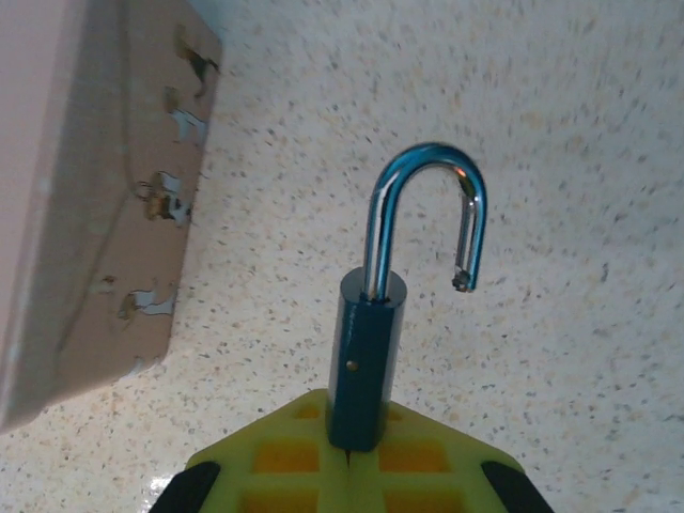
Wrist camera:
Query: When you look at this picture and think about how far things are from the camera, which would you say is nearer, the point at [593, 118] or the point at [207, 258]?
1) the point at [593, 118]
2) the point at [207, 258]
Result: 1
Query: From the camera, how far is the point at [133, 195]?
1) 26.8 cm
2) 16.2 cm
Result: 2
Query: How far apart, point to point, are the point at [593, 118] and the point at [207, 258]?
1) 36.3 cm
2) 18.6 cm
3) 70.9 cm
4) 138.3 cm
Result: 2
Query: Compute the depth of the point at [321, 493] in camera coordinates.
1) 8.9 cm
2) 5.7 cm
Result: 2
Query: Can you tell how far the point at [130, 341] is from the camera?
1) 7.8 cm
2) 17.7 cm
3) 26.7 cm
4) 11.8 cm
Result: 2
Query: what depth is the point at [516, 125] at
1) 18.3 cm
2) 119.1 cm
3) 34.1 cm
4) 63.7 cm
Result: 1
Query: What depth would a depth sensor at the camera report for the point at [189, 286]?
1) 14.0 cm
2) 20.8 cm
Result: 2
